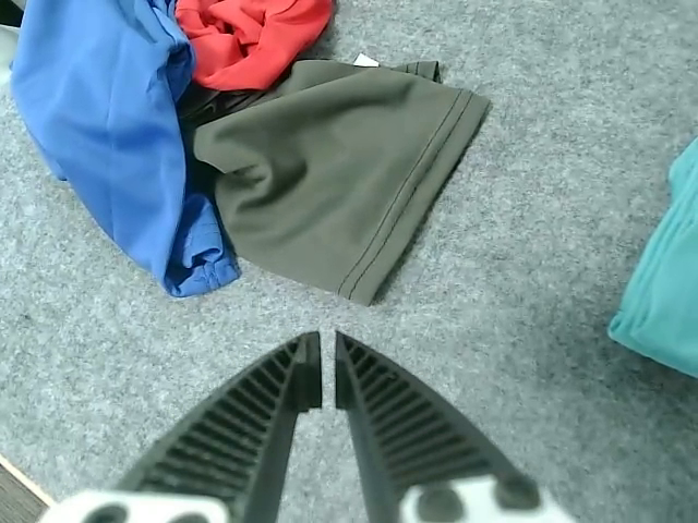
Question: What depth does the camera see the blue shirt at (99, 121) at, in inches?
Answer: 10.9 in

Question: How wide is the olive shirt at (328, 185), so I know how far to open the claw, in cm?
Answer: 13.5 cm

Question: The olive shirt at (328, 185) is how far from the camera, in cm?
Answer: 29.3 cm

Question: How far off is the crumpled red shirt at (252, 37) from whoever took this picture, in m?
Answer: 0.303 m

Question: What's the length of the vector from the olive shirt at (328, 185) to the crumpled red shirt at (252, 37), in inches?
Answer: 4.1 in

